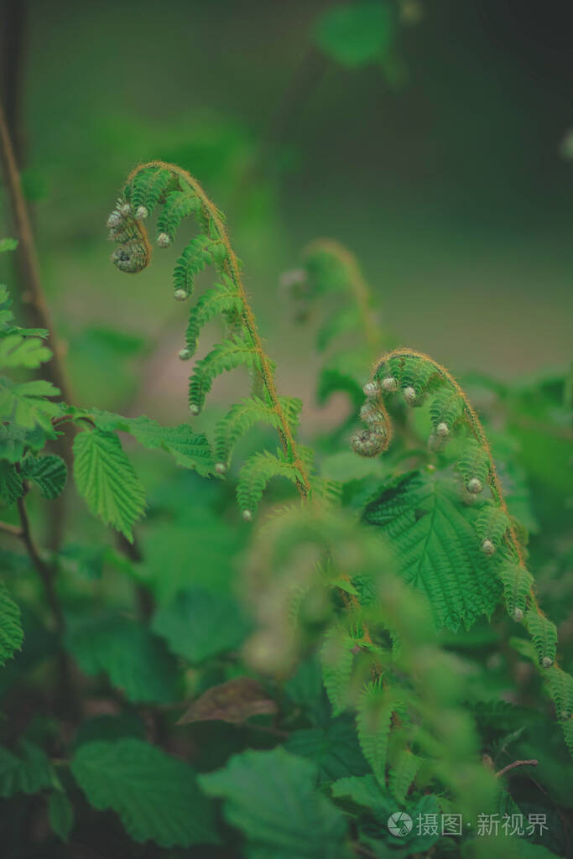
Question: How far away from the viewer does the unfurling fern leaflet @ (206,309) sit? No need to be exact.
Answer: about 45 cm

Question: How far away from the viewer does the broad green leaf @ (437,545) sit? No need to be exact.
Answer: about 50 cm

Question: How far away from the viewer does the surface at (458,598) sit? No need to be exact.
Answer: about 48 cm

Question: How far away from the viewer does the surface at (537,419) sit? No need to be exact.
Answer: about 73 cm

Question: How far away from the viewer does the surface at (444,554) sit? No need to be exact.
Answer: about 49 cm

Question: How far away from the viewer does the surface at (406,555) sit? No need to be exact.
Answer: about 50 cm

